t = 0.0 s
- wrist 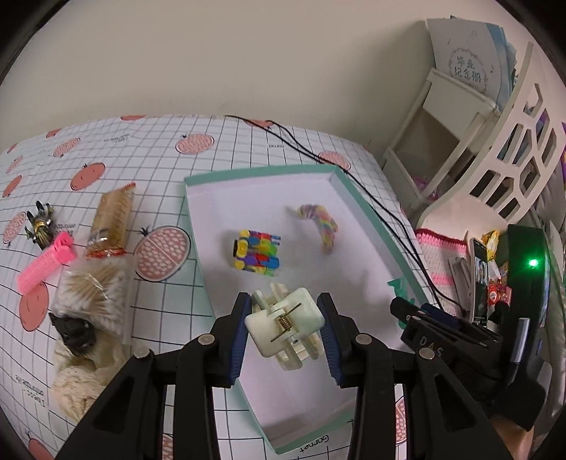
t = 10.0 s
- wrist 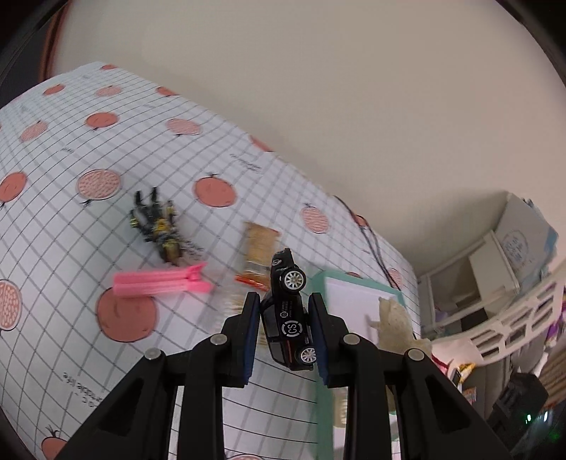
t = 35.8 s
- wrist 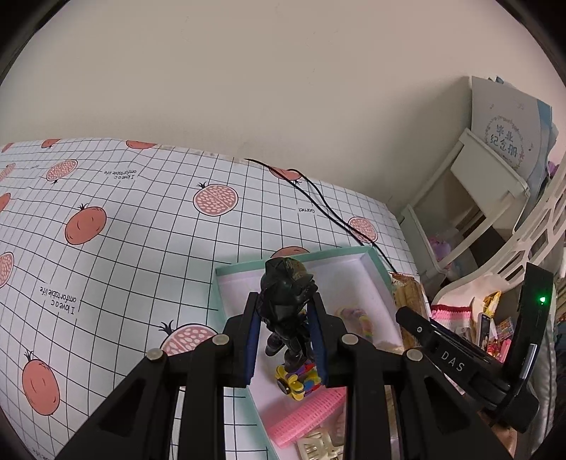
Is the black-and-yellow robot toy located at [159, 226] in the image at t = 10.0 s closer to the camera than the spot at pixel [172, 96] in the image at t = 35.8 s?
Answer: Yes.
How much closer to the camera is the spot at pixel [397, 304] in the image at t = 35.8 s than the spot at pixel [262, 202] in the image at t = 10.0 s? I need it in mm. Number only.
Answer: 156
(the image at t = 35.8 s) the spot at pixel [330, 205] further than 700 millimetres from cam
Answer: No.
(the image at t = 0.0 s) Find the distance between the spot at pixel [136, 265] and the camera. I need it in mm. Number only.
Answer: 185
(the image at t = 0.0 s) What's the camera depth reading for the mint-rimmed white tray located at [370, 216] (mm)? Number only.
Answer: 282
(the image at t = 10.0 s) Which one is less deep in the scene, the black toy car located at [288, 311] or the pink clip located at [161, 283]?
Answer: black toy car
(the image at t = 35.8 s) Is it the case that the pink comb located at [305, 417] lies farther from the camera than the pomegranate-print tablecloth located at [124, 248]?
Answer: No.
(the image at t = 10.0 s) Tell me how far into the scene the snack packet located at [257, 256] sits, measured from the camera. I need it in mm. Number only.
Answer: 263
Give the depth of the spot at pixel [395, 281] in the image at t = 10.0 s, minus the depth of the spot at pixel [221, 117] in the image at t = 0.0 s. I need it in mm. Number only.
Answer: 84
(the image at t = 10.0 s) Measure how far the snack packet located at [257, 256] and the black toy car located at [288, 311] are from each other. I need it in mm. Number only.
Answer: 159
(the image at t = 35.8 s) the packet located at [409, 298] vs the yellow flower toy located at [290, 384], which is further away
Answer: packet
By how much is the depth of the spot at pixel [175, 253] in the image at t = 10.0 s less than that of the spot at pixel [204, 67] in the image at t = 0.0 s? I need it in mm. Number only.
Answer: 118
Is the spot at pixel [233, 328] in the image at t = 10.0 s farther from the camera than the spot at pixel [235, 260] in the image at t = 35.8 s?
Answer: No.
